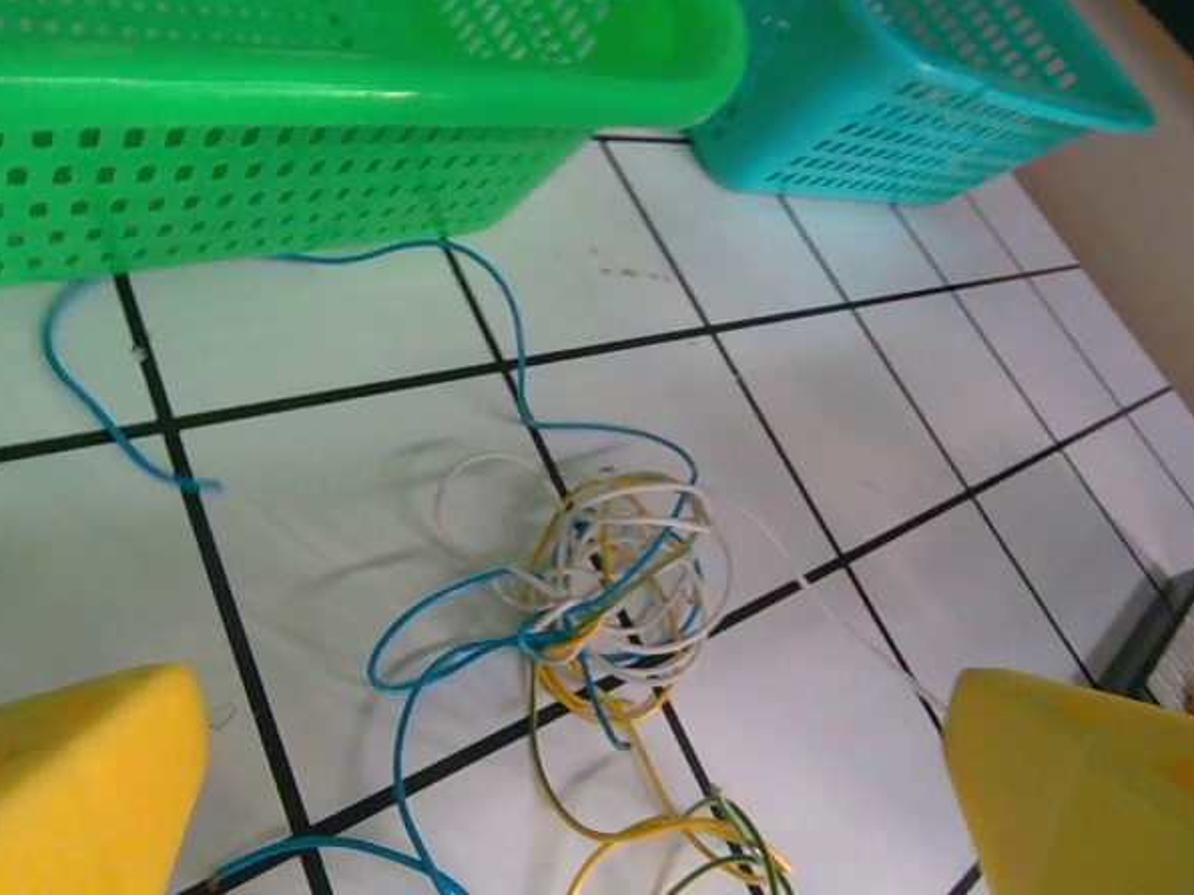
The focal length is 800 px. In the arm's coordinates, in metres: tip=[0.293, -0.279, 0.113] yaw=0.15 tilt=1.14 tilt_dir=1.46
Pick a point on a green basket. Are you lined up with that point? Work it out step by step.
Green basket: pixel (157, 97)
Where the gripper would land if lowered straight down: (334, 823)
Offset right in the picture ≈ -0.068 m
Offset up in the picture ≈ 0.082 m
Picture right, in the arm's axes = (cos(yaw), sin(yaw)) = (cos(0.15), sin(0.15)) = (0.989, 0.149)
Picture up, in the arm's axes = (-sin(yaw), cos(yaw)) = (-0.149, 0.989)
Move = offset right × picture right + offset up × picture up = -0.068 × (0.989, 0.149) + 0.082 × (-0.149, 0.989) = (-0.079, 0.071) m
New position = tip + move = (0.293, -0.279) + (-0.079, 0.071) = (0.214, -0.208) m
Distance to move = √((-0.079)² + 0.071²) = 0.106 m
Lined up (within 0.02 m)? 0.106 ≥ 0.02, so no
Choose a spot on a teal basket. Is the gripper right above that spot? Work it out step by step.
Teal basket: pixel (920, 63)
Where the gripper would land if lowered straight down: (334, 823)
Offset right in the picture ≈ 0.132 m
Offset up in the picture ≈ 0.229 m
Picture right, in the arm's axes = (cos(yaw), sin(yaw)) = (cos(0.15), sin(0.15)) = (0.989, 0.149)
Picture up, in the arm's axes = (-sin(yaw), cos(yaw)) = (-0.149, 0.989)
Move = offset right × picture right + offset up × picture up = 0.132 × (0.989, 0.149) + 0.229 × (-0.149, 0.989) = (0.096, 0.246) m
New position = tip + move = (0.293, -0.279) + (0.096, 0.246) = (0.389, -0.033) m
Distance to move = √(0.096² + 0.246²) = 0.264 m
Lined up (within 0.02 m)? 0.264 ≥ 0.02, so no
